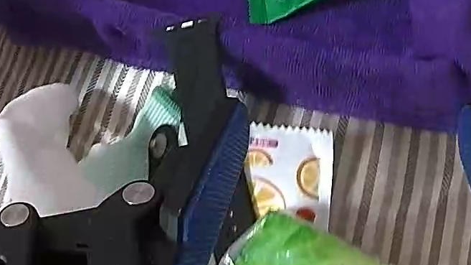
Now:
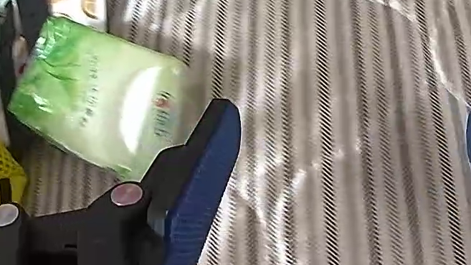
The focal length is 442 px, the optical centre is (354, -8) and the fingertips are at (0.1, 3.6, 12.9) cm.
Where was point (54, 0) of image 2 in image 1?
[252, 158]
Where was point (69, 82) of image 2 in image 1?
out of view
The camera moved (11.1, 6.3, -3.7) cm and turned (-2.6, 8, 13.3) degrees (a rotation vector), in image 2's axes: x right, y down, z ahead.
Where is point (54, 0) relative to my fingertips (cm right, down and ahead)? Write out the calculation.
Match in image 1: (252, 158)
Lens distortion: too large to triangulate
Estimated depth ≈ 19.4 cm
Right of the camera ≈ -15.9 cm
Down from the camera ≈ 0.4 cm
From the fingertips = (right, down, depth) - fingertips = (-15.9, 0.4, 19.4) - (0.1, 3.6, 12.9) = (-16.0, -3.2, 6.5) cm
Is that point where the fingertips would close? no
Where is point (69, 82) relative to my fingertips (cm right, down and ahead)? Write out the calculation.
Match in image 1: out of view, so can't triangulate
Estimated depth ≈ 15.6 cm
Right of the camera ≈ -12.1 cm
Down from the camera ≈ 3.8 cm
From the fingertips = (right, down, depth) - fingertips = (-12.1, 3.8, 15.6) - (0.1, 3.6, 12.9) = (-12.2, 0.2, 2.7) cm
Is that point where the fingertips would close? no
